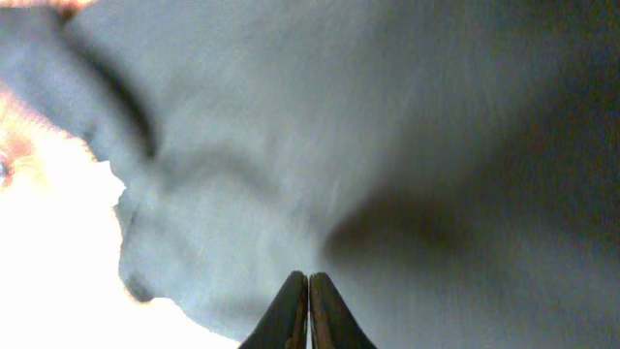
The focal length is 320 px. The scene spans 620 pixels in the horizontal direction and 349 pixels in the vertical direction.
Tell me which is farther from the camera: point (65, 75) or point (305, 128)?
point (65, 75)

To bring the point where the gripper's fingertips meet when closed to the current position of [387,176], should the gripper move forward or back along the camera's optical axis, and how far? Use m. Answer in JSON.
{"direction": "forward", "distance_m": 0.029}

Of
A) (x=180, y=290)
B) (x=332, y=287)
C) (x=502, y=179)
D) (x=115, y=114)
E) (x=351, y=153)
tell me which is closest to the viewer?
(x=332, y=287)

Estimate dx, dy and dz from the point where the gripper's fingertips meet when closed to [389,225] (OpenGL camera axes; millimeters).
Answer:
(35, 13, -38)

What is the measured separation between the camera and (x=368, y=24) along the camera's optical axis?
0.338 ft

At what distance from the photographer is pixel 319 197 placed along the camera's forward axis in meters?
0.147

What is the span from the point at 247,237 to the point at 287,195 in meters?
0.049

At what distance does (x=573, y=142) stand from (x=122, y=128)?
0.779 ft

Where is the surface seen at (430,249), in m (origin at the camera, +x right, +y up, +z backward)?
(0.050, -0.031, -0.127)

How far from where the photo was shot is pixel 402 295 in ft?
0.468

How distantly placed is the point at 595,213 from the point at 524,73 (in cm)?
4.8

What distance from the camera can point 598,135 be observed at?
85mm

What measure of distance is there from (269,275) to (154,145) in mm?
114

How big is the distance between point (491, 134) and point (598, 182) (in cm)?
3.1

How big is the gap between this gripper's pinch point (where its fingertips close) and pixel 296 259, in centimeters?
7.9

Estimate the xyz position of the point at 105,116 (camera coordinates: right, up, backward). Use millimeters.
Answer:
(-140, 39, -215)

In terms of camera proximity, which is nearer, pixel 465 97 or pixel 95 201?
pixel 465 97

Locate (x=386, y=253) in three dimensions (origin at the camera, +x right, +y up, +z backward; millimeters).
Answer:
(35, -36, -139)

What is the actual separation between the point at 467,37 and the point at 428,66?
13 mm

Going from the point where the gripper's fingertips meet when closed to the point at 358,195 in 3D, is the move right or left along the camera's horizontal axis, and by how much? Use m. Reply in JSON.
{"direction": "right", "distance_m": 0.022}

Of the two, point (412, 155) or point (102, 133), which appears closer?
point (412, 155)

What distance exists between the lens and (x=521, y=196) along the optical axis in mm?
101

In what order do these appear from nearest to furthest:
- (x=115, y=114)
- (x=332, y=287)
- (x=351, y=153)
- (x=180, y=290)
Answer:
(x=332, y=287) < (x=351, y=153) < (x=115, y=114) < (x=180, y=290)

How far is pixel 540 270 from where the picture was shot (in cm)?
10.8

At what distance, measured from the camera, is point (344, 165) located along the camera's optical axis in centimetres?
13.2

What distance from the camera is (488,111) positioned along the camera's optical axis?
96 millimetres

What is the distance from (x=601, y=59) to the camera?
0.079 m
